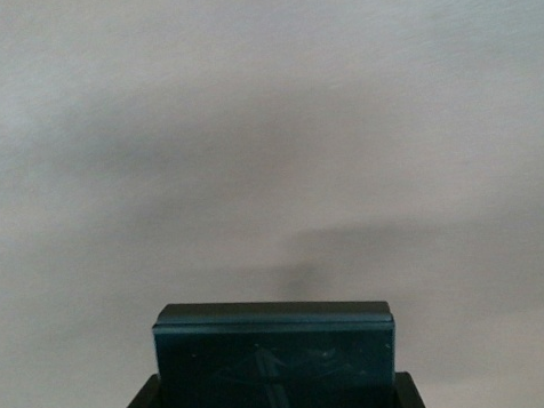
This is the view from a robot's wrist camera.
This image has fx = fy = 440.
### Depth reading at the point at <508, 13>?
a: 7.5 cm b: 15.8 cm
b

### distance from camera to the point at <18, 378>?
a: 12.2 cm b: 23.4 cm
b

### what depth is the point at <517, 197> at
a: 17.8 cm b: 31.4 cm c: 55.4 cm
a

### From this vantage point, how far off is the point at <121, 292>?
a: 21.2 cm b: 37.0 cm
a

